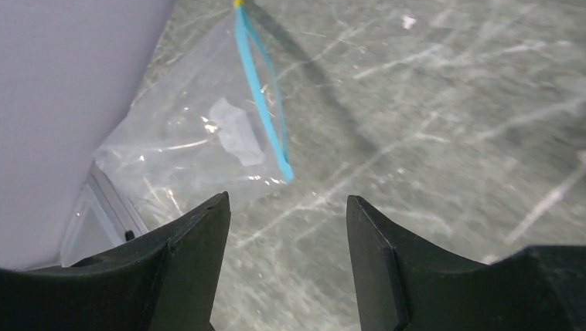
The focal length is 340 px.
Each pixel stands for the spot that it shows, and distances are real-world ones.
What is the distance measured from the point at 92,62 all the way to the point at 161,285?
0.518m

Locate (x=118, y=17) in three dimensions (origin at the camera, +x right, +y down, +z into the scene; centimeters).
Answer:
(-24.5, -20.9, 47.0)

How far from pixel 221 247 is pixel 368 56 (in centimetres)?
25.5

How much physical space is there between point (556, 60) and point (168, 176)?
1.533 ft

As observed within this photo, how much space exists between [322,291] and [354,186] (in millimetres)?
118

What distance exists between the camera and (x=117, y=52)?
50.2 centimetres

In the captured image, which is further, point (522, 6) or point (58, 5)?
point (58, 5)

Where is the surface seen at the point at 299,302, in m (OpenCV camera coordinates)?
(0.007, 0.152, 0.372)

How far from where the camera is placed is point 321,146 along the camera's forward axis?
35.2cm

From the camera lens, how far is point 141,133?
53.4 cm

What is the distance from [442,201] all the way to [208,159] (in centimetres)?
29.4

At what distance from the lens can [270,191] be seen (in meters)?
0.391

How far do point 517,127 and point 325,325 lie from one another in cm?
26.3

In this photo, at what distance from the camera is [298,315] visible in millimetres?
373

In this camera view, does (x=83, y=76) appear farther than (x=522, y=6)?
Yes

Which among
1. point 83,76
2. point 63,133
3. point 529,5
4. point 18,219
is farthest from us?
point 18,219

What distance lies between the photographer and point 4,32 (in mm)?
400

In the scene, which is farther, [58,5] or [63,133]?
[63,133]

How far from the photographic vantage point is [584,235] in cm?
23.3

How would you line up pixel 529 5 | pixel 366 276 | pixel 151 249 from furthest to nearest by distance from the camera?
pixel 529 5 → pixel 366 276 → pixel 151 249

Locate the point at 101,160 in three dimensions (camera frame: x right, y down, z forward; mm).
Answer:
(-339, -8, 599)

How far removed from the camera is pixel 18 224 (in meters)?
0.589

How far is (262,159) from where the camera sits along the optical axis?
398 millimetres
